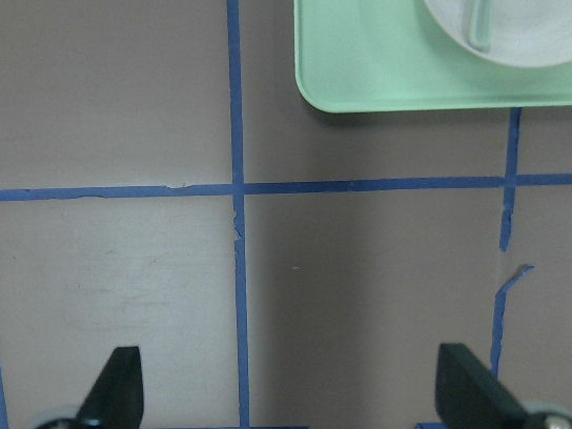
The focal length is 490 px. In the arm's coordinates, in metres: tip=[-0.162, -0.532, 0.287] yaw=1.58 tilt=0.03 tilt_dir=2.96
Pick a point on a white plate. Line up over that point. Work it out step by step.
White plate: at (534, 20)
Going straight down, the gripper lands at: (270, 226)
Offset right in the image: about 0.222 m
Offset up in the image: about 0.171 m
Image right, in the arm's axes = (cos(yaw), sin(yaw)) = (cos(1.58), sin(1.58)) = (-0.009, 1.000)
Image up, in the arm's axes = (-sin(yaw), cos(yaw)) = (-1.000, -0.009)
Move = offset right * image right + offset up * image up = 0.222 * (-0.009, 1.000) + 0.171 * (-1.000, -0.009) = (-0.173, 0.220) m
Target = tip + move = (-0.162, -0.532) + (-0.173, 0.220) = (-0.335, -0.312) m
Length of the move = sqrt((-0.173)^2 + 0.220^2) = 0.280 m
Lined up already (within 0.02 m)? 0.280 >= 0.02, so no
